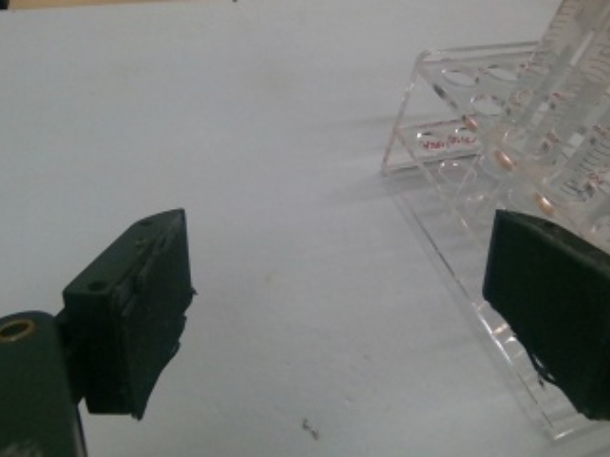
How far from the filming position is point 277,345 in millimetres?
172

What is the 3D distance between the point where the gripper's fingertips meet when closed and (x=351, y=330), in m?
0.079

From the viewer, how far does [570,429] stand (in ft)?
0.530

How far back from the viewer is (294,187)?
0.230 m

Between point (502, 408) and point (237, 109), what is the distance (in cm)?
21.9

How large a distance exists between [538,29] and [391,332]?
0.368 metres

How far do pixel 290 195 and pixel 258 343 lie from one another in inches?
3.41

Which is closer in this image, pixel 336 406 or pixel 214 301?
pixel 336 406

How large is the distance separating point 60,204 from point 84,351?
0.167 metres

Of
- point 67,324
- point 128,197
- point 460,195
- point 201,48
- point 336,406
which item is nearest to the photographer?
point 67,324

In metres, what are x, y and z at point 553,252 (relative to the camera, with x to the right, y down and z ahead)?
(0.049, 0.005, 0.082)

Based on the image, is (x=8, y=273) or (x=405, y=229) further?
(x=405, y=229)

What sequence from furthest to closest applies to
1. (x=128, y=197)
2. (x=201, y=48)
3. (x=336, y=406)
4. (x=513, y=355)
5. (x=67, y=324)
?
(x=201, y=48) > (x=128, y=197) > (x=513, y=355) > (x=336, y=406) > (x=67, y=324)

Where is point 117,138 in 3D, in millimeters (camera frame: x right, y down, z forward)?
(-111, -54, 240)

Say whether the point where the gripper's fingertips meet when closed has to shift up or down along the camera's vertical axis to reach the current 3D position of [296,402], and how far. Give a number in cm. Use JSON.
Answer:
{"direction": "down", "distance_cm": 6.1}

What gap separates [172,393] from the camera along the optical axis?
0.154 m

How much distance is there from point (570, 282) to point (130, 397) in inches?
3.23

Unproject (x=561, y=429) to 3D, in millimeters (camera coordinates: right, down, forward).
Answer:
(99, 78, 161)

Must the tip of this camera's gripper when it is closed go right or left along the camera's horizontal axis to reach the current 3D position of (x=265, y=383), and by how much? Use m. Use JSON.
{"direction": "left", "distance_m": 0.023}

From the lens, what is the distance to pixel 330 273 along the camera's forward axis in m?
0.197

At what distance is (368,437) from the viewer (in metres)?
0.154

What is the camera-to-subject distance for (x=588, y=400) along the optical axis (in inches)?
2.88

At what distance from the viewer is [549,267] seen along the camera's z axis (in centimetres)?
8.3

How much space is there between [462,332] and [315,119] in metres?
0.159

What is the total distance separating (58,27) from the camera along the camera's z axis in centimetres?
31.2

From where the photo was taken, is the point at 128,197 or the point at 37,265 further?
the point at 128,197

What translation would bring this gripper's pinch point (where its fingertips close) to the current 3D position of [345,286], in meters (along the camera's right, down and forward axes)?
(0.012, 0.021, 0.081)
